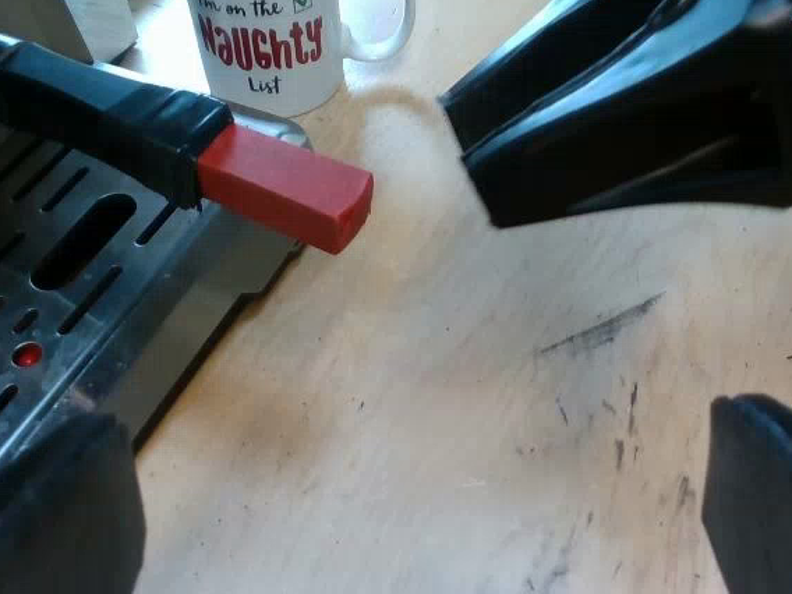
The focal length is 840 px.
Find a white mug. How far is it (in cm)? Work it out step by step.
Pixel: (262, 16)
Edge pixels: (193, 20), (413, 20)
Size in pixels = 413 - 193 = 220 px
True size ~ 12.2 cm
Distance from the camera = focal length * true size / size in pixels = 840 * 12.2 / 220 = 46.6 cm
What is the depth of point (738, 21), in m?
0.170
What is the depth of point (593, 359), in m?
0.374
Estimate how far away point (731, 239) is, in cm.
41.9
